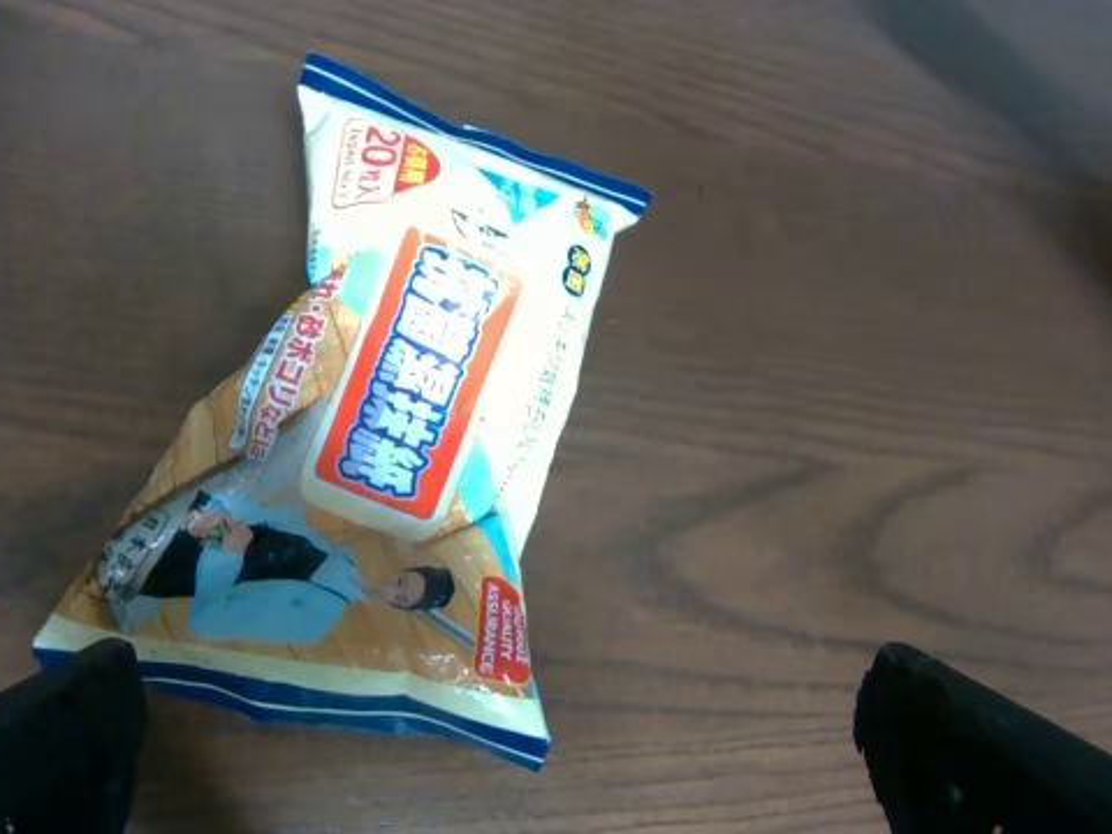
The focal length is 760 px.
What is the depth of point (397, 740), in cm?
22.3
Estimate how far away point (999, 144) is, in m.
0.46
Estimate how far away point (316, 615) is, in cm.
19.8
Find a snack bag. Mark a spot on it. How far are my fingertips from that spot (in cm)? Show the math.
Where the fingertips would meet: pixel (489, 683), depth ~ 9.5 cm
Snack bag: pixel (302, 580), depth ~ 20.4 cm
Forward = object depth - fingertip depth = 20.4 - 9.5 = 10.9 cm
Right of the fingertips ~ -5.2 cm
Down from the fingertips ~ 1.0 cm
Total distance = sqrt(forward**2 + right**2 + down**2) = sqrt(10.9**2 + (-5.2)**2 + 1.0**2) = 12.1 cm
